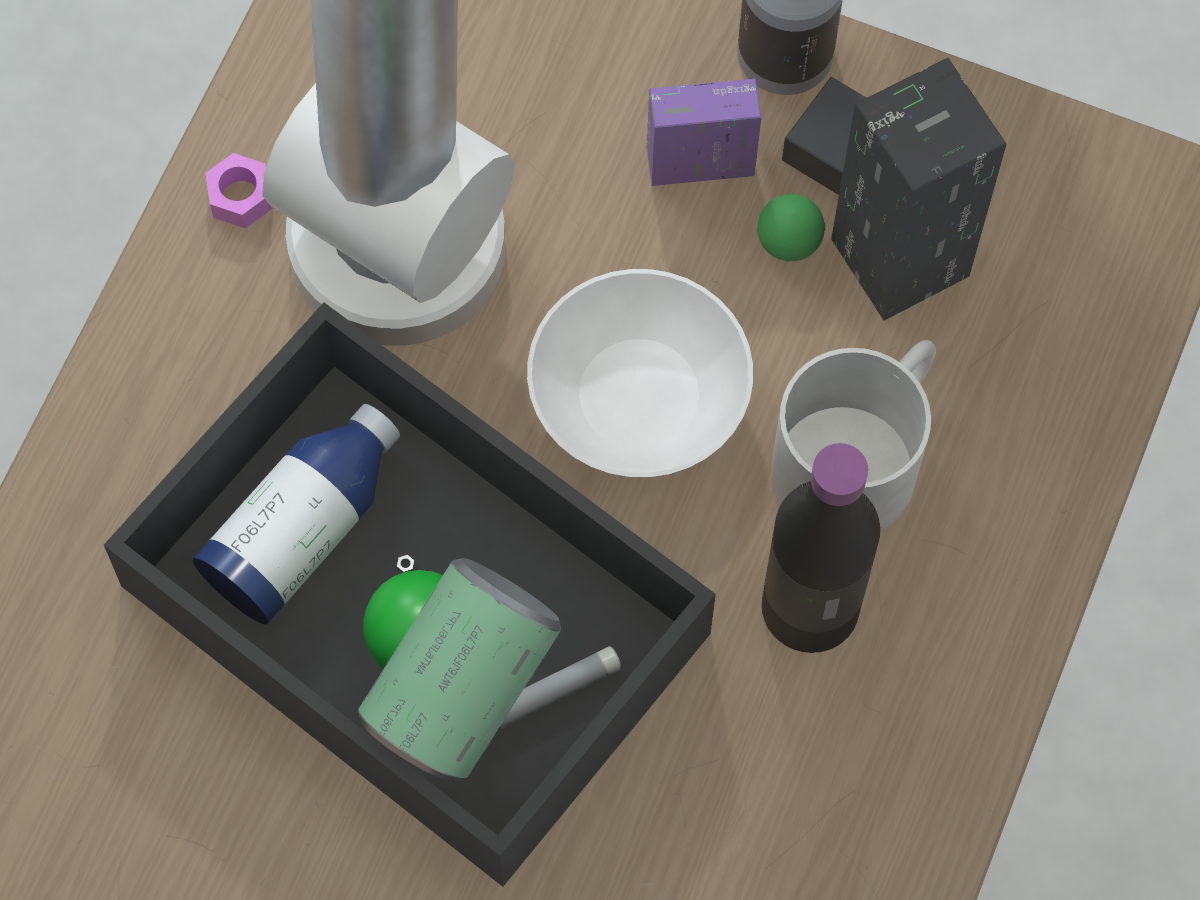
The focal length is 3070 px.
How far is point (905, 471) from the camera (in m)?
1.809
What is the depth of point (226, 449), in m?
1.854
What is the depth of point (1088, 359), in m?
1.934
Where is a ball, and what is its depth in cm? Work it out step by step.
Position in the image: (791, 227)
Edge pixels: (757, 228), (824, 228)
Apparent size = 824 - 757 = 67 px
True size: about 4.2 cm
Depth = focal length * true size / apparent size = 3070 * 4.2 / 67 = 192.4 cm
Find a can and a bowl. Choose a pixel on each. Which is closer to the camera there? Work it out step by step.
Can: pixel (459, 670), depth: about 173.0 cm
Bowl: pixel (640, 373), depth: about 192.4 cm
Comparison: 173.0 < 192.4
Closer: can
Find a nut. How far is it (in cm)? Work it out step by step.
Position in the image: (233, 174)
Edge pixels: (232, 153), (244, 227)
Apparent size = sqrt((244 - 232)^2 + (227 - 153)^2) = 75 px
True size: about 4.9 cm
Depth = focal length * true size / apparent size = 3070 * 4.9 / 75 = 200.6 cm
